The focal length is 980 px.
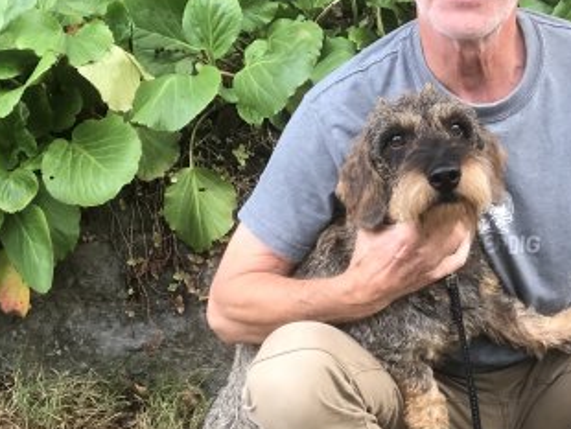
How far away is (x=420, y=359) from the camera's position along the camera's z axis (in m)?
2.76

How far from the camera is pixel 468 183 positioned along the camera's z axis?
7.69 ft

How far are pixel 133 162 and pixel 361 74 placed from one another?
1.27 metres

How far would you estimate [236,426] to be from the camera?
2.99 metres

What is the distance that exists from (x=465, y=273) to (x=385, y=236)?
1.27 ft

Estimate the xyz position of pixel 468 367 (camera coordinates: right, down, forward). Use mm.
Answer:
(512, 427, 2681)

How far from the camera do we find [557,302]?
291 cm

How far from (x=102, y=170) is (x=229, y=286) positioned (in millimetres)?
1185

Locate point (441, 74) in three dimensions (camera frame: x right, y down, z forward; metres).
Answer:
(0.44, -0.39, 2.73)

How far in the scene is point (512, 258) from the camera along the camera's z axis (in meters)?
2.85

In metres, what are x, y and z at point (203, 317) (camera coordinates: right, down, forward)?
(-0.34, 0.44, 4.17)

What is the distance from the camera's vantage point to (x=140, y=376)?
4202mm

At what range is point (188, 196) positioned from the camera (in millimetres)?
4025

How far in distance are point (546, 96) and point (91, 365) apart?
93.3 inches

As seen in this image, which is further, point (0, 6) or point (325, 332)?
point (0, 6)

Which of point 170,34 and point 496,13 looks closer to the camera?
point 496,13

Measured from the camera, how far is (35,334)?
4207 mm

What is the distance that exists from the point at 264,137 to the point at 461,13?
1.78m

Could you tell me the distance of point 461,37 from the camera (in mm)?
2594

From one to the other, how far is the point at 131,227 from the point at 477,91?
6.39 feet
